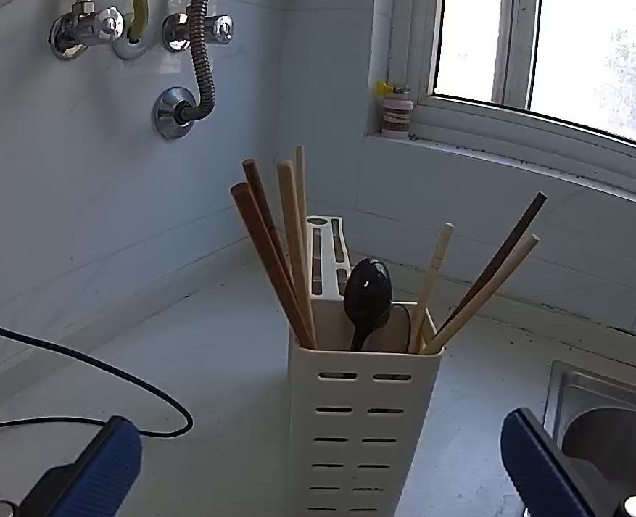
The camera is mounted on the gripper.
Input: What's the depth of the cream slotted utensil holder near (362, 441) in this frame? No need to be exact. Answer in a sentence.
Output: The photo places the cream slotted utensil holder near (362, 441) at a depth of 24 cm.
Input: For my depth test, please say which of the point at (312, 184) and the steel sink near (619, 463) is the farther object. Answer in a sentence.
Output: Comparing the steel sink near (619, 463) and the point at (312, 184), the more distant object is the point at (312, 184).
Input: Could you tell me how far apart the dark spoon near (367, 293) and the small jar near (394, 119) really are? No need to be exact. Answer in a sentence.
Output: Going straight from the dark spoon near (367, 293) to the small jar near (394, 119) covers 43 cm.
